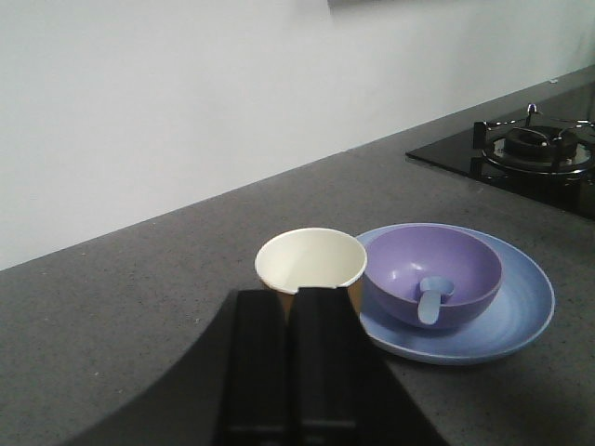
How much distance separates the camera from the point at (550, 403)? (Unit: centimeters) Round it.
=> 37
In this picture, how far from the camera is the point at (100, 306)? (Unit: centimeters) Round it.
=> 54
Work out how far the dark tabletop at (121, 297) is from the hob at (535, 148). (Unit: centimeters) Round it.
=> 64
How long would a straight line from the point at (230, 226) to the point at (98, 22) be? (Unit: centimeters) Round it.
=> 32
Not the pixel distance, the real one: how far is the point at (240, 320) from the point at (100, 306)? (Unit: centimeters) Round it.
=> 50
